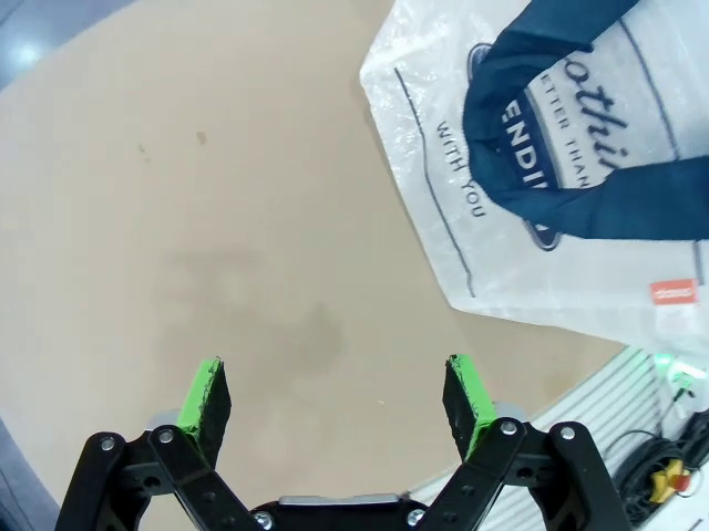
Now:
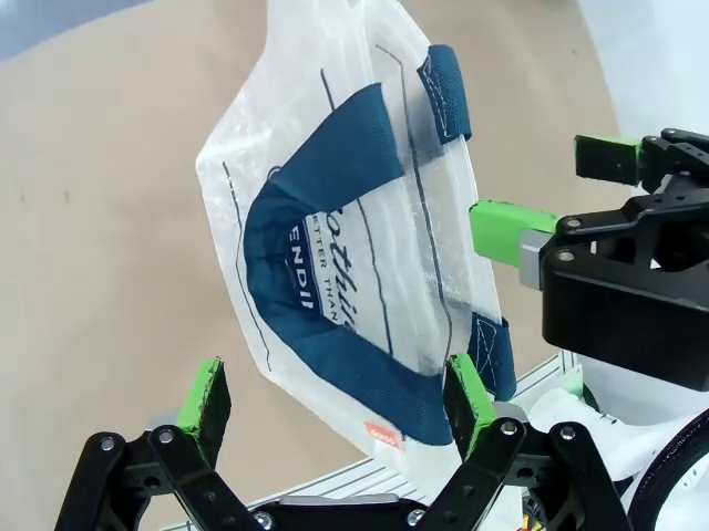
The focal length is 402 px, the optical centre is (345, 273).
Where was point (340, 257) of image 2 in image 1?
[594, 100]
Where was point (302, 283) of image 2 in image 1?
[528, 165]
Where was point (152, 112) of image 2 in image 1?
[293, 37]
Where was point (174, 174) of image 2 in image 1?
[332, 94]
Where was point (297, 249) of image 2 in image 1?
[518, 126]
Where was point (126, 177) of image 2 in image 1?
[277, 103]
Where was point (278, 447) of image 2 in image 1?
hidden
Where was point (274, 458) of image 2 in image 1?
hidden
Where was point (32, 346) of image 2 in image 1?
[173, 313]
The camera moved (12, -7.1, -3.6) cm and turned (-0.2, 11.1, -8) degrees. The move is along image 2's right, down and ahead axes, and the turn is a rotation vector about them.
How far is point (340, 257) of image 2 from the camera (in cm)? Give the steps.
Same point in image 1: (594, 100)
Lens distortion: too large to triangulate
Depth by eye ≈ 24.3 cm
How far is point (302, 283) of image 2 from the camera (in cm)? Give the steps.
Same point in image 1: (528, 165)
Lens distortion: too large to triangulate
Depth by eye ≈ 30.5 cm
